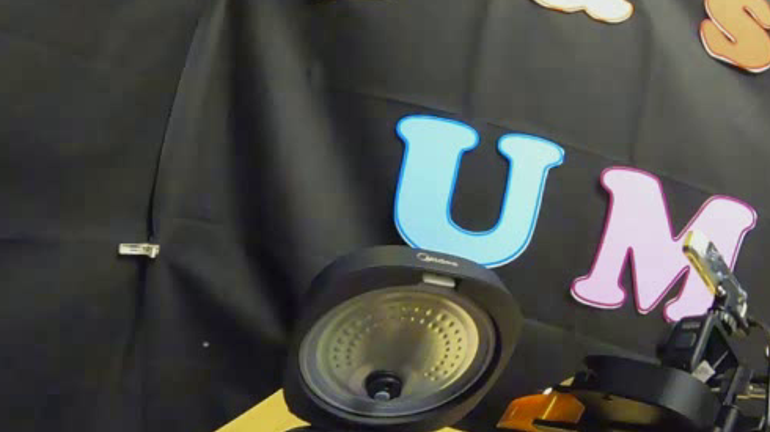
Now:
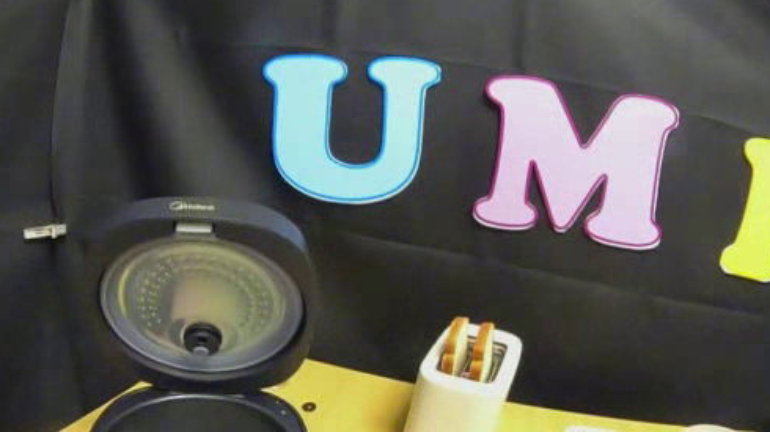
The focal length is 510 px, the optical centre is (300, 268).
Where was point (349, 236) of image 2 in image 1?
hidden
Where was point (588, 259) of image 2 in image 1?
[659, 340]
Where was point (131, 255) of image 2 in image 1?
[362, 297]
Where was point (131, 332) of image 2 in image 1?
[317, 370]
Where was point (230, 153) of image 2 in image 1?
[346, 199]
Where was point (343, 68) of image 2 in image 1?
[475, 137]
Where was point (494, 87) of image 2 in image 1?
[608, 176]
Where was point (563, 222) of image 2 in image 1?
[646, 305]
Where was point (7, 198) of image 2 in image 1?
[109, 208]
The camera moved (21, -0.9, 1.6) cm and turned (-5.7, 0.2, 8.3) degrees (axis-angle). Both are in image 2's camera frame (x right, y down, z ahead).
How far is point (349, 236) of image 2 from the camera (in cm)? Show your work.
Same point in image 1: hidden, so can't triangulate
Estimated depth ≈ 97.7 cm
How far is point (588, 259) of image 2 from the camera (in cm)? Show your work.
Same point in image 1: (659, 340)
Lens distortion: too large to triangulate
Estimated depth ≈ 82.1 cm
